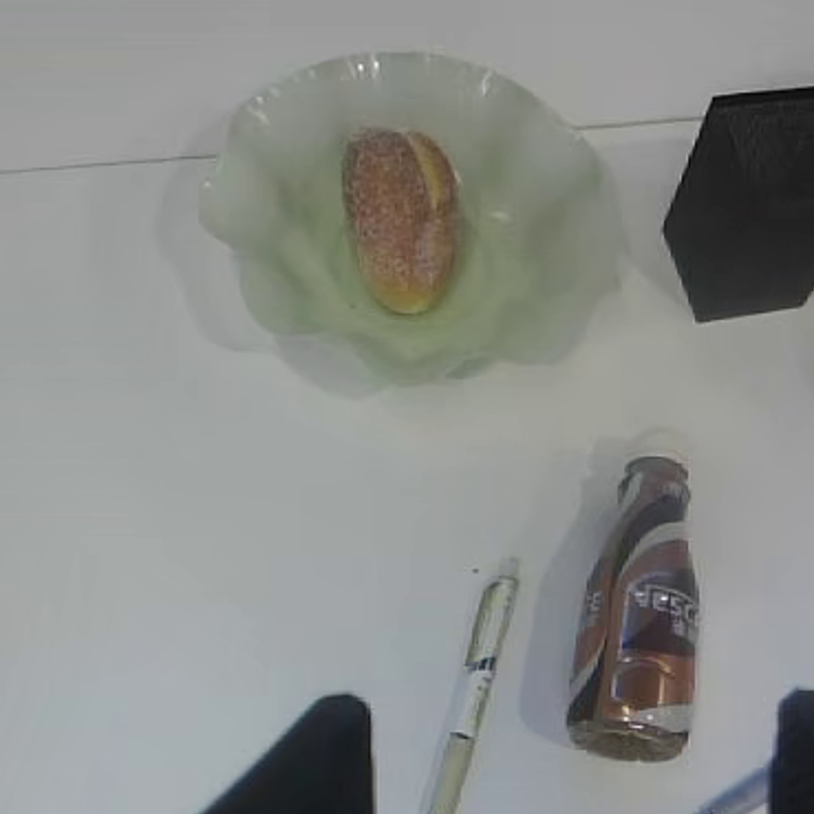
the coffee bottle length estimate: 6 inches
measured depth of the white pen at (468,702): 20 inches
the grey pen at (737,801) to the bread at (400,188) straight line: 14 inches
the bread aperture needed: 2 inches
